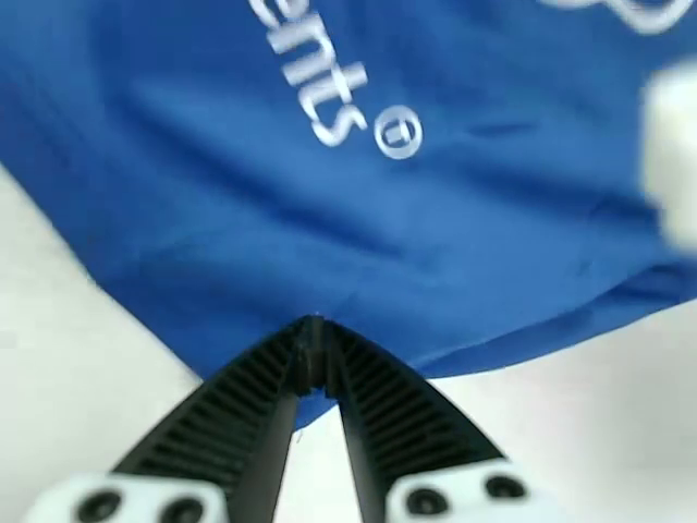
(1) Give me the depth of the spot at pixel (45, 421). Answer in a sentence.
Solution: The depth is 0.176 m.
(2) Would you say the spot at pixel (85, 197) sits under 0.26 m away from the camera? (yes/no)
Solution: Yes
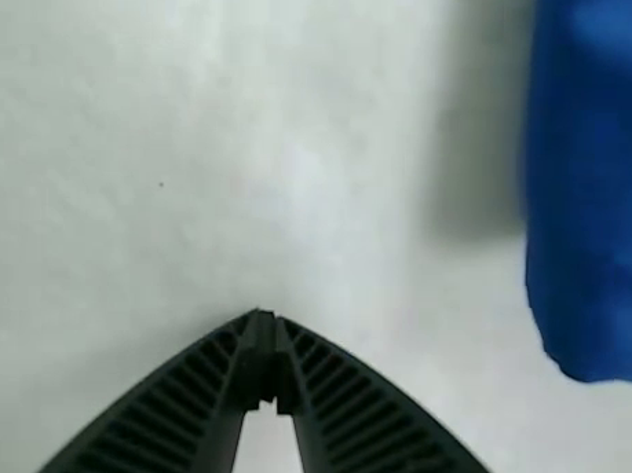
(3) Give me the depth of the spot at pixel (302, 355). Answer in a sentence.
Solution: The depth is 0.114 m.
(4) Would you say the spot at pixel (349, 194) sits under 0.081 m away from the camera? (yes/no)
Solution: No
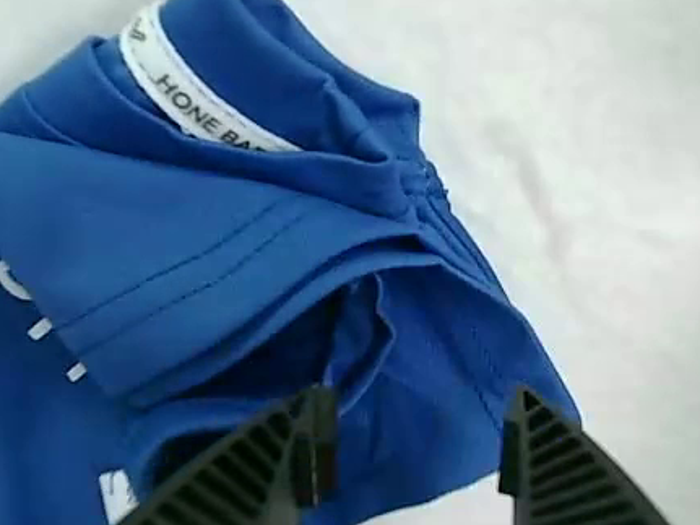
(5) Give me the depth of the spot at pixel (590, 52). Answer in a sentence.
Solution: The depth is 0.163 m.
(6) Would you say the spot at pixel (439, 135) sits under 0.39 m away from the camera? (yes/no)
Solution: Yes
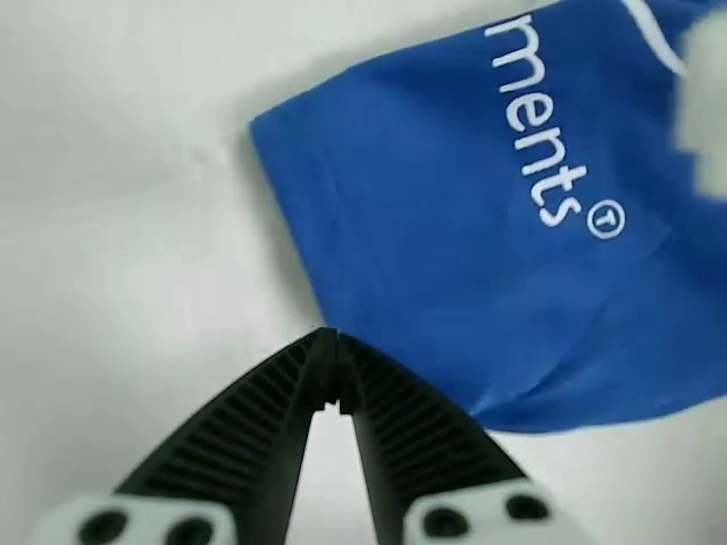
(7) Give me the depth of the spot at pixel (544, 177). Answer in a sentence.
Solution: The depth is 0.170 m.
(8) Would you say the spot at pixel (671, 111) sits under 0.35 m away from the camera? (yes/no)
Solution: Yes
